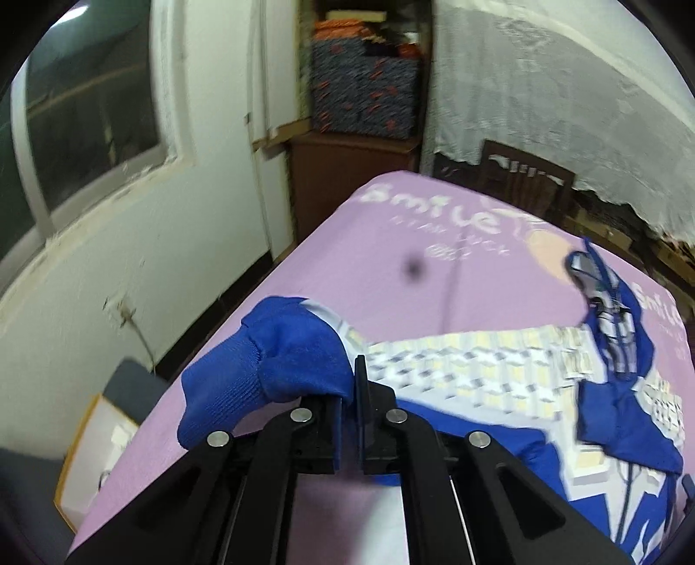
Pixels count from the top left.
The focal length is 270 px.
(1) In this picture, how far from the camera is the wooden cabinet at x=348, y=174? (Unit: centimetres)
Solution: 113.1 centimetres
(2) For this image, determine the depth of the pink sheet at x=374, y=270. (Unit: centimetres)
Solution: 32.6 centimetres
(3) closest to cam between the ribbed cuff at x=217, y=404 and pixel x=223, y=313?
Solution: The ribbed cuff at x=217, y=404
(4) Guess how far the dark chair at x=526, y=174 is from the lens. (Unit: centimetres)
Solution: 72.5 centimetres
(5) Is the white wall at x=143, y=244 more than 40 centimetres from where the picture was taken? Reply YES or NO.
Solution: YES
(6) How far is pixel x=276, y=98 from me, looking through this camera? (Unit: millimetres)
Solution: 914 millimetres
